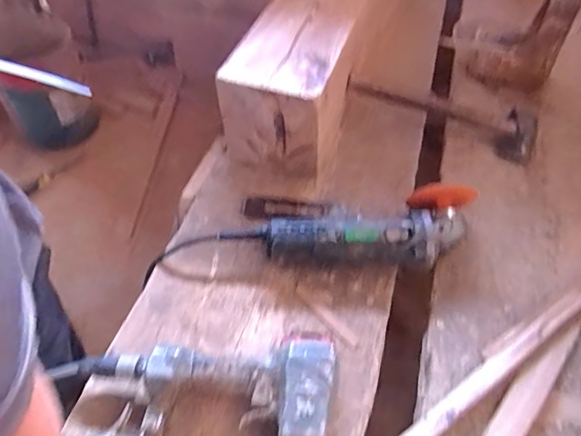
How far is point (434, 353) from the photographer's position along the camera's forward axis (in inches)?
21.20

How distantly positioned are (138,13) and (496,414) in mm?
2298

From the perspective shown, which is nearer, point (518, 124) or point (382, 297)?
point (382, 297)

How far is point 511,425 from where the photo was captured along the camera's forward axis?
1.514 feet

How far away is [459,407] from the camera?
0.47 metres

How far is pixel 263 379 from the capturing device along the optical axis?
47.5 cm

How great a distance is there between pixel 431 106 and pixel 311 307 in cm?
43.7

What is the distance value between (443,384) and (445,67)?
0.56m

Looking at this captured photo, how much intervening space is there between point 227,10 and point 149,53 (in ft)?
2.32

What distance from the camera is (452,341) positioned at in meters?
0.54

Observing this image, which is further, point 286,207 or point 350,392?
point 286,207

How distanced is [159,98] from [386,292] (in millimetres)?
1807

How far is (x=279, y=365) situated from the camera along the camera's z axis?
47.1 cm

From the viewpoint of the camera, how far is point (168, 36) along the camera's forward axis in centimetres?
217.5

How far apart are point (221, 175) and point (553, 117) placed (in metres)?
0.63

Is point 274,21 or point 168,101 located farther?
point 168,101

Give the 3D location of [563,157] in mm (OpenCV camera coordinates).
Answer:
(454, -101, 736)

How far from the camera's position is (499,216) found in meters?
0.67

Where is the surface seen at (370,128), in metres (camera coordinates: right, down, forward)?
(0.141, -0.158, 0.799)

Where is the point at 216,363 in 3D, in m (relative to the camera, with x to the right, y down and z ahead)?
(-0.077, 0.154, 0.489)

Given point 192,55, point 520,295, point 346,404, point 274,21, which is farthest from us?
point 192,55

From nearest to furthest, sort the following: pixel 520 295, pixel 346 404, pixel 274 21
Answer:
pixel 346 404
pixel 520 295
pixel 274 21

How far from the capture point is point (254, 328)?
1.839 feet
